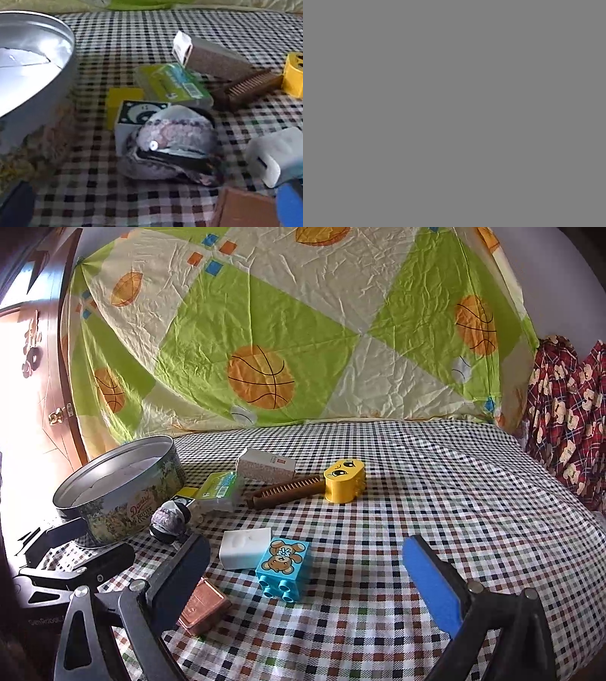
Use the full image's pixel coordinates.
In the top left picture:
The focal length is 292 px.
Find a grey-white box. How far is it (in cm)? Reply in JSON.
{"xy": [211, 55], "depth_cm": 28.1}
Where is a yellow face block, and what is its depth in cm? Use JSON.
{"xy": [302, 74], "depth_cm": 27.7}
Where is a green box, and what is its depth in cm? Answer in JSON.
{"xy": [175, 83], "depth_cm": 25.5}
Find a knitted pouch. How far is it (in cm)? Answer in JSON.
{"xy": [173, 150], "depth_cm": 16.2}
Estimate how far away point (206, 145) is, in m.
0.163
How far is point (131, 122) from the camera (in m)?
0.198
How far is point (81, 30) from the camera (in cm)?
43.5
